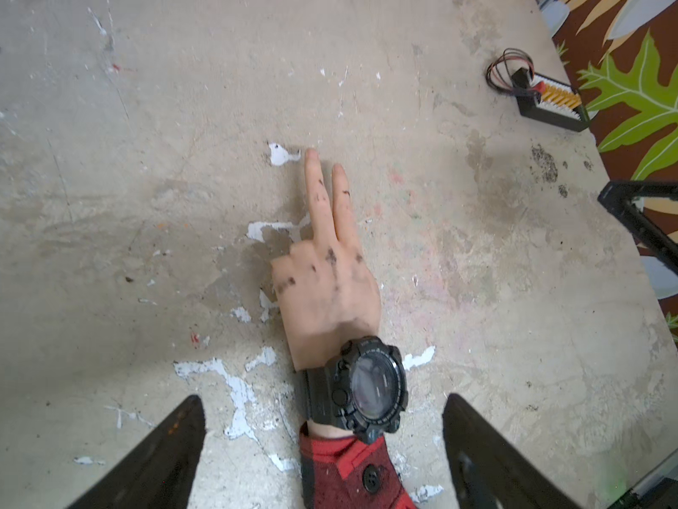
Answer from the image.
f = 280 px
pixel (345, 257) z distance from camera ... 20.8 centimeters
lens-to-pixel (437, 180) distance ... 33.0 centimeters
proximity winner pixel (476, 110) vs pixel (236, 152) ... pixel (236, 152)
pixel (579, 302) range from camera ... 37.8 centimeters
